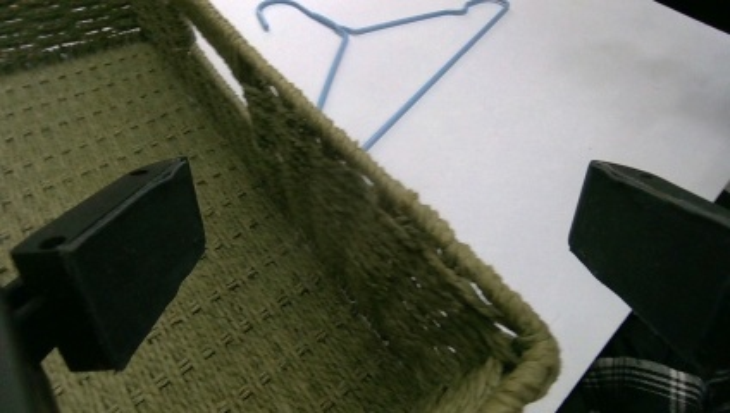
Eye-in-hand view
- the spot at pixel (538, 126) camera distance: 330 mm
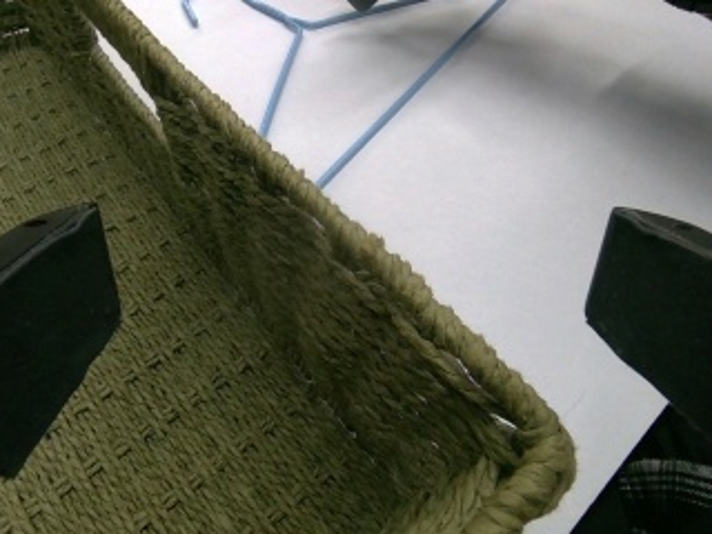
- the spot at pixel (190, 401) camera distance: 195 mm
